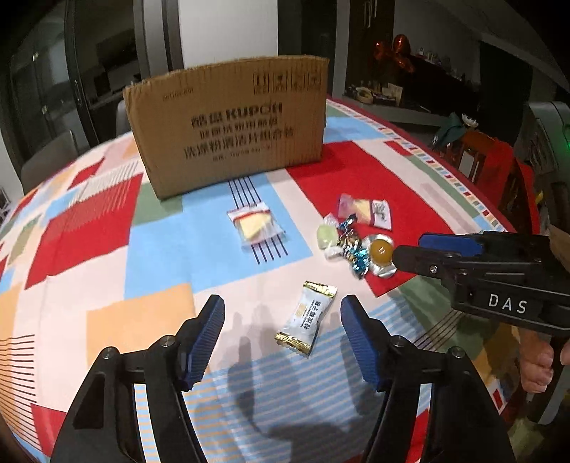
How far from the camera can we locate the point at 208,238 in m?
0.21

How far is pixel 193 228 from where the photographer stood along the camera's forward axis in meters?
0.22

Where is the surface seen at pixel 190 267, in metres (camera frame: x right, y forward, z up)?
(-0.085, 0.188, -0.023)

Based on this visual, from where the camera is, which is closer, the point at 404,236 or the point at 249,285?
the point at 249,285

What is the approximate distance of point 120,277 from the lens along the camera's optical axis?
0.18m

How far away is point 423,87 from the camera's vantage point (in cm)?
199.5

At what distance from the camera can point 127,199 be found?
263mm

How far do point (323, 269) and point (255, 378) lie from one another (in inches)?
4.18

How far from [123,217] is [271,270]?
0.22 m

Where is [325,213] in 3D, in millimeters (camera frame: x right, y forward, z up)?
(47, 233, 31)

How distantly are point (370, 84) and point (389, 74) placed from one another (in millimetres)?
340

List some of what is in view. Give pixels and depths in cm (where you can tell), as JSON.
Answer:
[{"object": "red chair", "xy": [492, 160]}, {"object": "cardboard box", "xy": [228, 125], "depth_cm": 21.2}, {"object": "orange jelly", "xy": [381, 253], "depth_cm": 18.2}, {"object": "yellow cake", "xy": [255, 228], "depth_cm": 20.7}]

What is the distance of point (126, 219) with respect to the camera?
233mm

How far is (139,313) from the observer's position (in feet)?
0.51

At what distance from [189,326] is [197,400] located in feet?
0.27

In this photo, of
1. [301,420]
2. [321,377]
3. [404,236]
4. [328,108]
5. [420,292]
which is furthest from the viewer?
[328,108]

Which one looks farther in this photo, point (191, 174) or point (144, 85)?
point (191, 174)

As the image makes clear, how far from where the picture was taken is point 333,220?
0.716ft
